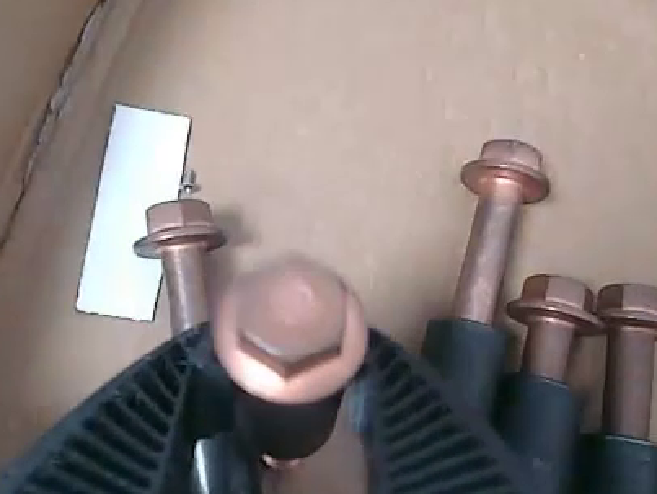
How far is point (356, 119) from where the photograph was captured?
0.180m

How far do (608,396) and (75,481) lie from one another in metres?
0.118

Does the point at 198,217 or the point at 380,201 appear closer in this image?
the point at 198,217

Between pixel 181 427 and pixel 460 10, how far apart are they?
0.440 feet

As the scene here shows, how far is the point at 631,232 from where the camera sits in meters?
0.183

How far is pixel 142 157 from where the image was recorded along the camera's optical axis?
0.548ft

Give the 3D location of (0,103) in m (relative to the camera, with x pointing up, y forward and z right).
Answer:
(0.029, 0.144, -0.065)

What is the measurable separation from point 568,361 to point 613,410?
14 mm

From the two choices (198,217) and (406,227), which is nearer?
(198,217)

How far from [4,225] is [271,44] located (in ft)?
0.251

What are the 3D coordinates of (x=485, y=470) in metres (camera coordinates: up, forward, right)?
(-0.028, 0.096, 0.020)

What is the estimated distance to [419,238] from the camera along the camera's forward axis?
0.174m

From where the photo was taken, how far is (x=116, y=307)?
0.158m

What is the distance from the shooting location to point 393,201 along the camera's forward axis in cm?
17.6

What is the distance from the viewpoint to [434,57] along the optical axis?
18.7 centimetres

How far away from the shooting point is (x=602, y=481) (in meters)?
0.155
